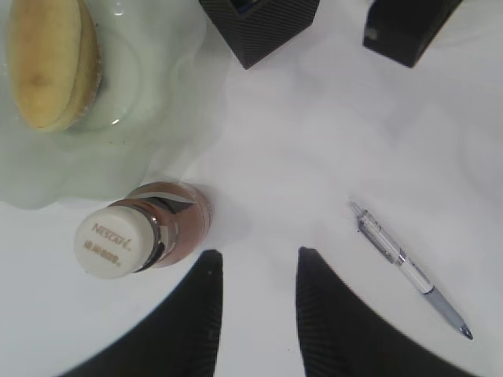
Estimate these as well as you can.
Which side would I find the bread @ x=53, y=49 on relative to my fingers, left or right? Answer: left
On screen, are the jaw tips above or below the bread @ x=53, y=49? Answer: below
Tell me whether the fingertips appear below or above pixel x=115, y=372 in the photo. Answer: above
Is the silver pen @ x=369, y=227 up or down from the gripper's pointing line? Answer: down
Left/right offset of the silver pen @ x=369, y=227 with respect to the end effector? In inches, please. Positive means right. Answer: 4
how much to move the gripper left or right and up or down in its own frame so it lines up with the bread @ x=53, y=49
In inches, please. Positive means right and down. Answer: [-6, -2]
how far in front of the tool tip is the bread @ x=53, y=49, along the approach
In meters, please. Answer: 0.18
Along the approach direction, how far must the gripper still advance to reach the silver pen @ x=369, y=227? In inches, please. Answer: 7
